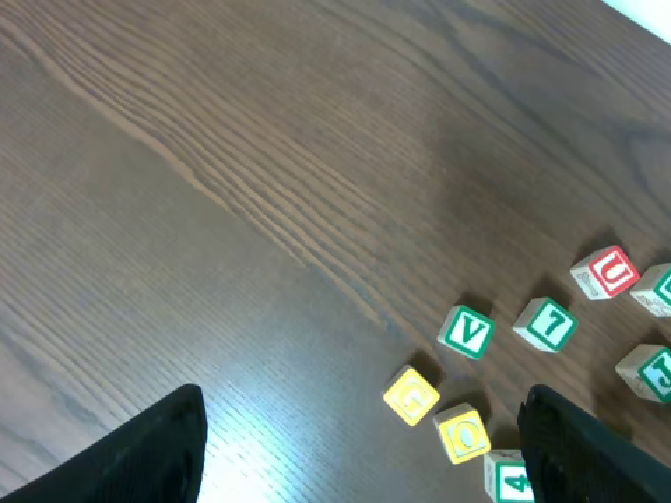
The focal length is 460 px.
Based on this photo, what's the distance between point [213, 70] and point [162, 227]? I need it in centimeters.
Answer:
Approximately 14.4 centimeters.
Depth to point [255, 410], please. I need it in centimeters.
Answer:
That's 35.5 centimeters.
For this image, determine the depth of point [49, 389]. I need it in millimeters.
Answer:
Its depth is about 367 millimeters.
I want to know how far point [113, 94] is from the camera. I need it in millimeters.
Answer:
It's roughly 404 millimeters from the lens.
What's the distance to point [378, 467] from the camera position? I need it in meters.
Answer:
Estimated at 0.343 meters.
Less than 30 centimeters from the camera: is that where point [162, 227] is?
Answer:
No.
